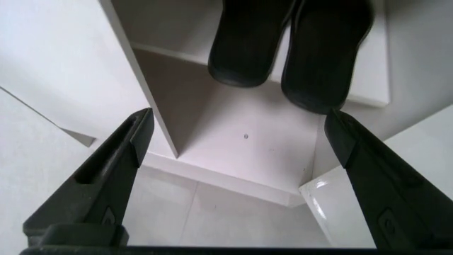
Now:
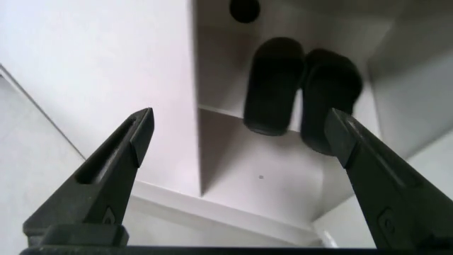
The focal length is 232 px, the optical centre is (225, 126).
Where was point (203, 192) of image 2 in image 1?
[179, 153]
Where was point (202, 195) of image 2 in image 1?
[178, 156]
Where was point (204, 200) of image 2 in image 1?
[182, 161]
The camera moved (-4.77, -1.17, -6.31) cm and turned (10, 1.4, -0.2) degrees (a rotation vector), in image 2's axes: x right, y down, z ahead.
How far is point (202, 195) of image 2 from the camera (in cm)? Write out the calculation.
In image 1: (178, 156)
Lens distortion: small
With the camera's turn undone = (178, 156) rotated by (-10, -1.4, 0.2) degrees = (170, 199)
Shift in x = 170 - 202 = -32 px
Pixels from centre = 170 - 225 = -55 px
Depth = (focal length × move right - pixels from centre × move ahead) / shift = (232 × (-4.77) - (-55) × (-6.31)) / (-32) = (-1106.64 - 347.05) / (-32) = -1453.69 / (-32) = 45.4 cm
